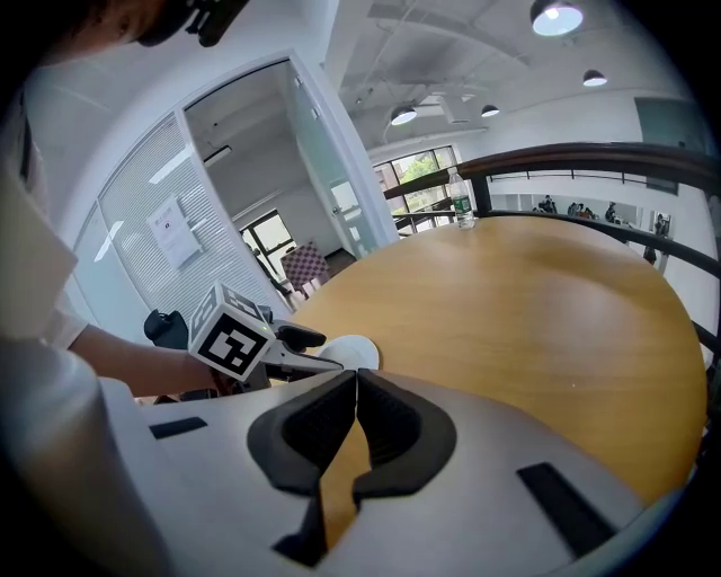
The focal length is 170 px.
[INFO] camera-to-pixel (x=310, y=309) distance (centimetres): 55.9
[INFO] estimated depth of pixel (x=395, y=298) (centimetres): 40.2
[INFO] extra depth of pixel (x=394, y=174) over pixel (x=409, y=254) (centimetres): 366.4
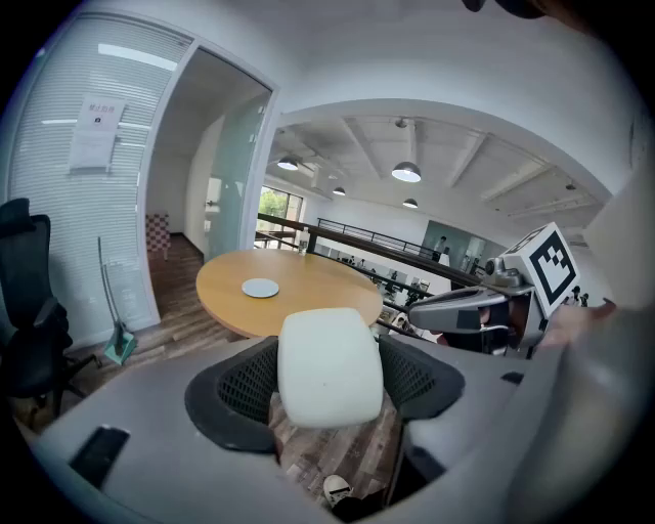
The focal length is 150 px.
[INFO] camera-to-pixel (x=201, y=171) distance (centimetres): 216.8
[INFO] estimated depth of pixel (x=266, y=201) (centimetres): 527.6
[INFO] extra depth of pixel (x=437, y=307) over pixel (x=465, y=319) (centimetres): 2.4
